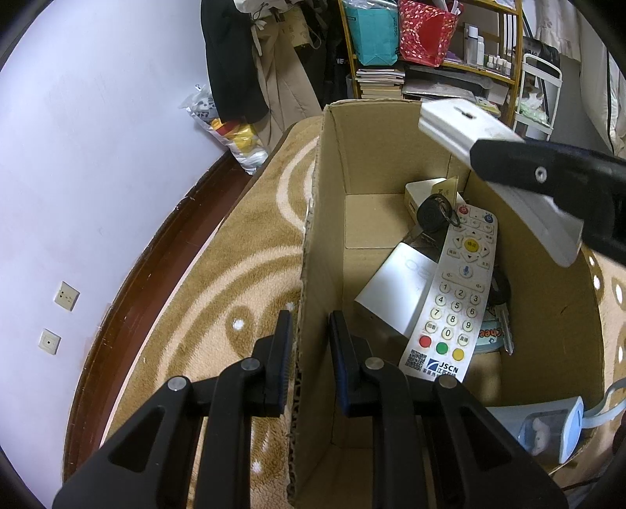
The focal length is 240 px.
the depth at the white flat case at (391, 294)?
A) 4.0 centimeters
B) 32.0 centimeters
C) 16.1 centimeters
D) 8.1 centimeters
C
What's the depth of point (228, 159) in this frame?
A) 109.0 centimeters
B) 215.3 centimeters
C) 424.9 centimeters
A
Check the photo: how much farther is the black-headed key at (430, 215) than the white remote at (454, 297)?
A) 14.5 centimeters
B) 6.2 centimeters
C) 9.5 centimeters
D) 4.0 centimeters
D
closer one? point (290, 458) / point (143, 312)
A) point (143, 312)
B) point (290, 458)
B
